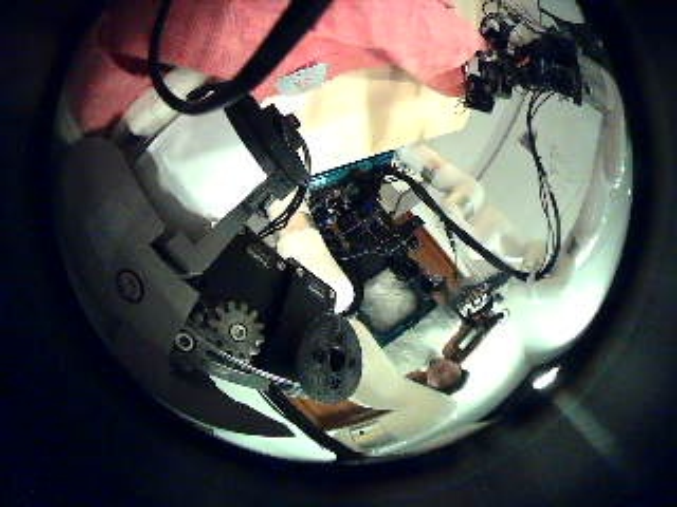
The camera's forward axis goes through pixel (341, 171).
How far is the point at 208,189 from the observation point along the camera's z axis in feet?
0.857

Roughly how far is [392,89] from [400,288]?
0.793 m

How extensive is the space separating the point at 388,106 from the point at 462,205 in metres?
0.333

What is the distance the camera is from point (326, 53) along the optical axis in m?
0.197

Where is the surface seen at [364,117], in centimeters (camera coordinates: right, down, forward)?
(5.3, -11.9, 33.9)

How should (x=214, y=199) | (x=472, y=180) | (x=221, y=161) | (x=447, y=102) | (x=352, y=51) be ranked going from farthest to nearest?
1. (x=447, y=102)
2. (x=472, y=180)
3. (x=214, y=199)
4. (x=221, y=161)
5. (x=352, y=51)

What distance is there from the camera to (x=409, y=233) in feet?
1.148

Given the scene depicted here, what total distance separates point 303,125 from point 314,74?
0.316 feet

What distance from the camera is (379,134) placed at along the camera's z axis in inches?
15.57

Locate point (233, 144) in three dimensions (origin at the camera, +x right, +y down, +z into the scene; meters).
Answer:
(-0.183, -0.046, 0.240)

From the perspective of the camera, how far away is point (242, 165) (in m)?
0.273

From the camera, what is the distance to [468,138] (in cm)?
98.3

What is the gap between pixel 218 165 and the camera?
0.810 ft

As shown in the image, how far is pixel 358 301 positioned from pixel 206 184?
70.7 centimetres

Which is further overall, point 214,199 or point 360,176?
point 360,176

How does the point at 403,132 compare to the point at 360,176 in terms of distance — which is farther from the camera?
the point at 360,176

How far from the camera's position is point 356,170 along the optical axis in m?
0.524

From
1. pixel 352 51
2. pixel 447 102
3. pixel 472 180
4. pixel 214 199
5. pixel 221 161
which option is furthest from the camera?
pixel 447 102

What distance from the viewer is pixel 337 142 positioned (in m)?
0.349

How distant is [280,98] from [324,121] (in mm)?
96

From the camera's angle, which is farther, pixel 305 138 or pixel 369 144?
pixel 369 144

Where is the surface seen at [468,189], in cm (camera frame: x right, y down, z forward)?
(35.6, 5.0, 37.0)

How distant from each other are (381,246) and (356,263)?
0.457 metres
